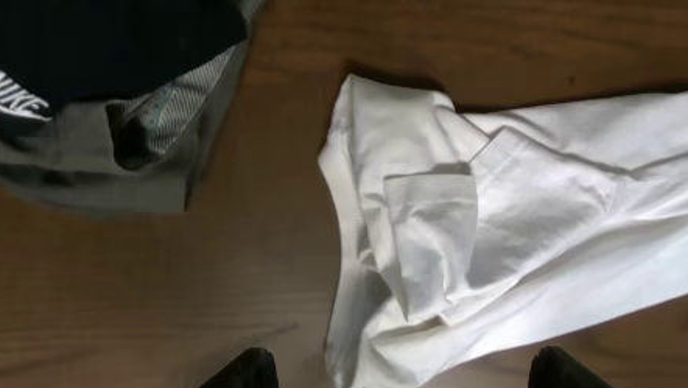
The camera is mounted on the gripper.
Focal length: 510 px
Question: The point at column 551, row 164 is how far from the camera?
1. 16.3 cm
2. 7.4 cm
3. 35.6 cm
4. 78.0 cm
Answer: 3

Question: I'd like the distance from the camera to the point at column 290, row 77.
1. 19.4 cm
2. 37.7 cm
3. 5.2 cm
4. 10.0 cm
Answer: 2

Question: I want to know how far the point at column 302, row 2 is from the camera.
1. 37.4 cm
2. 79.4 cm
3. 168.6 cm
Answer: 1

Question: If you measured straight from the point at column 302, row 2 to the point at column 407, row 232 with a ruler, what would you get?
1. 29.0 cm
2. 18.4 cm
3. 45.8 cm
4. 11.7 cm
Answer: 2

